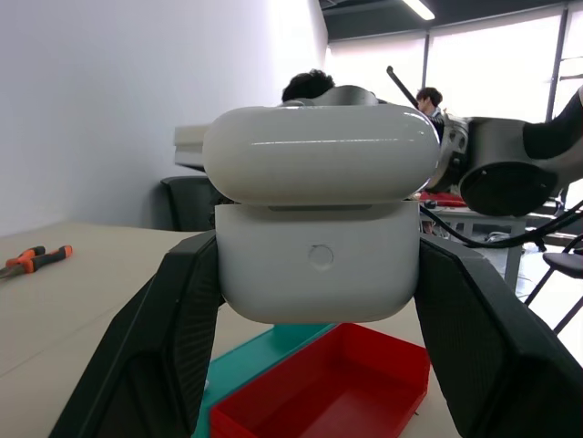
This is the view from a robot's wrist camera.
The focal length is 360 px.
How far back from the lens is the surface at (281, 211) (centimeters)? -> 8.7 cm
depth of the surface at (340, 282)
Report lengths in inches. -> 3.4 in
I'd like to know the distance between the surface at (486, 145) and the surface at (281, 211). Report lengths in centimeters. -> 26.8 cm
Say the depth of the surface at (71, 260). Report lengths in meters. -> 0.598 m
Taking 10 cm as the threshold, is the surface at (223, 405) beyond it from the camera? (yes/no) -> yes
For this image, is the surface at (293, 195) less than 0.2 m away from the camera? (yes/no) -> yes
